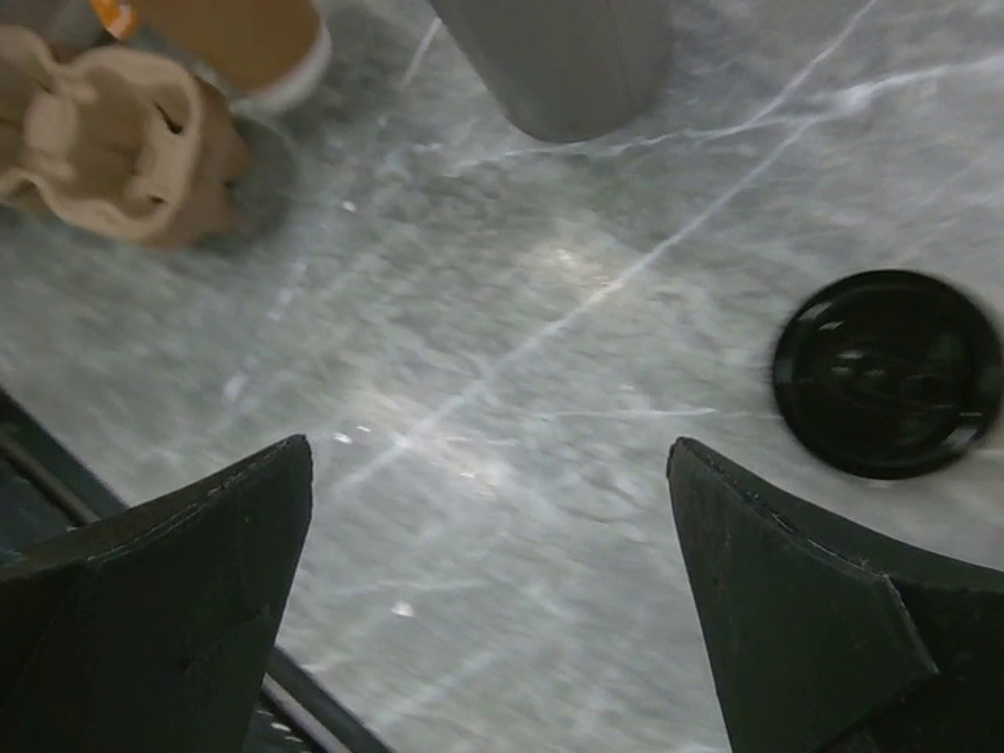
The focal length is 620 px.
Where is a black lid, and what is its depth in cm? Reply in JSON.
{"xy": [887, 361], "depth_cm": 27.5}
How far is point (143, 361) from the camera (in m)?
0.42
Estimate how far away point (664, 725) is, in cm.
31.4
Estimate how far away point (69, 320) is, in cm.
44.6
